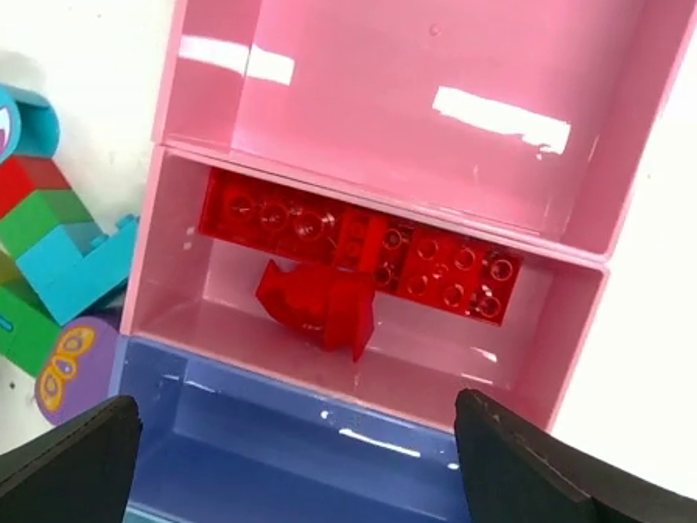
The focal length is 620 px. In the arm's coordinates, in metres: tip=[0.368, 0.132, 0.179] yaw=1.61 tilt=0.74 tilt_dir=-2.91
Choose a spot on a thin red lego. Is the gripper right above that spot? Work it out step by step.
Thin red lego: pixel (22, 175)
Spot straight below the gripper: (355, 328)
Error right in the picture ≈ -0.153 m
Error up in the picture ≈ 0.069 m
Picture right, in the arm's axes = (cos(yaw), sin(yaw)) = (cos(1.61), sin(1.61)) = (-0.039, 0.999)
Picture up, in the arm's axes = (-sin(yaw), cos(yaw)) = (-0.999, -0.039)
Move = error right × picture right + error up × picture up = -0.153 × (-0.039, 0.999) + 0.069 × (-0.999, -0.039) = (-0.063, -0.156) m
Goal = tip + move = (0.368, 0.132) + (-0.063, -0.156) = (0.305, -0.024) m
Distance to move = √((-0.063)² + (-0.156)²) = 0.168 m
Lined up (within 0.02 m)? 0.168 ≥ 0.02, so no
